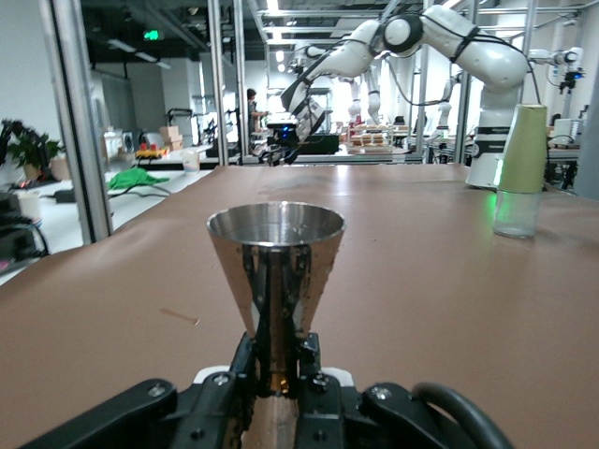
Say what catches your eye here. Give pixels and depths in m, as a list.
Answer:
- metal cup (275, 267): 0.103 m

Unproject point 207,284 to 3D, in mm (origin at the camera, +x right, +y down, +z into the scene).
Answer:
(-130, 77, 494)

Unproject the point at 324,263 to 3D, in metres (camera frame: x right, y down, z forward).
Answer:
(0.007, 0.010, 0.110)

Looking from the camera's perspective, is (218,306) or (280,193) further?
(280,193)

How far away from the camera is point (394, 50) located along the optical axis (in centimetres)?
112.8

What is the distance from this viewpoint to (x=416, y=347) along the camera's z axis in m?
0.351

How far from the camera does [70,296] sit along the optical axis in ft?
1.509

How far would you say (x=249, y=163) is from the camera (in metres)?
2.360

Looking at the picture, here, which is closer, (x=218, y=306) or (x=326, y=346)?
(x=326, y=346)

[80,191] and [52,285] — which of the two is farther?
[80,191]

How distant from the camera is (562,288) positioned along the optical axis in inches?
18.37

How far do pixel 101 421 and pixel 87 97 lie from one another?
599 millimetres

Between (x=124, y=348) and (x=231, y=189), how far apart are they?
2.862ft

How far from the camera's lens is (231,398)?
0.374 ft

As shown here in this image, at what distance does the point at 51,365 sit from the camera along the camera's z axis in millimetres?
331

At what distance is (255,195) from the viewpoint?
1095 mm

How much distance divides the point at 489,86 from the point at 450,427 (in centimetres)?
120.2

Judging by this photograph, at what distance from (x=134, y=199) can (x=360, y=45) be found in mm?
906
